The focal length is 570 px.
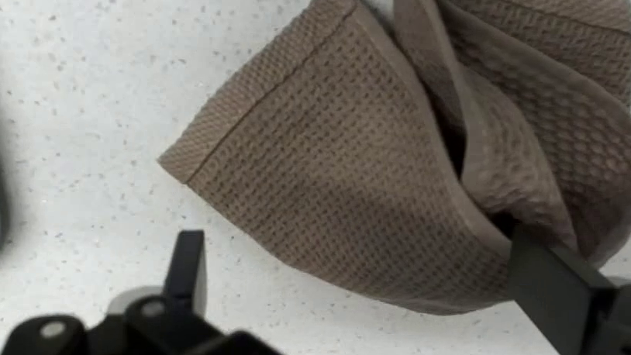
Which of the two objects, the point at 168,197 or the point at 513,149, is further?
the point at 168,197

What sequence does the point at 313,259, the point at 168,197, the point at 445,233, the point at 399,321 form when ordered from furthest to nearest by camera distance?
the point at 399,321
the point at 168,197
the point at 313,259
the point at 445,233

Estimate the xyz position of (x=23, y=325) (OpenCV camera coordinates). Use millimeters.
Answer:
(-55, 28, 102)

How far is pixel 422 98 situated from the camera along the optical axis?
21.9 centimetres

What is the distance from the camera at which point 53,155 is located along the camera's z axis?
0.273 meters

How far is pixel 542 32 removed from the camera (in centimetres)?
23.5

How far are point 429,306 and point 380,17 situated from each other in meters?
0.129

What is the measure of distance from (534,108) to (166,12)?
0.506ft

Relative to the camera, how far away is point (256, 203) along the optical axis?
261 millimetres

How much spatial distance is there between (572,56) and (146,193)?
0.206m

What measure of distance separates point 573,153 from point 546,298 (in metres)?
0.094

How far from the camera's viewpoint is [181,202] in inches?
11.65

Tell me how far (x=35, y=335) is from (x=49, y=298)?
10.01 inches

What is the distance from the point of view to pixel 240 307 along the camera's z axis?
34.1 cm

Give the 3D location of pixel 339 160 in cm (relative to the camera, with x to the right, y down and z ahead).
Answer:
(1.0, -0.7, 24.9)

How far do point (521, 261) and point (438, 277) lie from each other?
0.064m

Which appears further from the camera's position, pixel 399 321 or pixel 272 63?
pixel 399 321

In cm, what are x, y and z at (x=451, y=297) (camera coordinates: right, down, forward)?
(5.3, 4.7, 22.8)

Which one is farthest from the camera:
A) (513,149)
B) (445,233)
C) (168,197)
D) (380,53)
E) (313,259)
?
(168,197)

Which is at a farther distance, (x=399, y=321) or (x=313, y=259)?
(x=399, y=321)

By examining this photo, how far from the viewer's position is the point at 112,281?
32.1 centimetres

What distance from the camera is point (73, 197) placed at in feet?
0.943

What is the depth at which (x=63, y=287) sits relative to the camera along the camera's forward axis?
0.321 metres
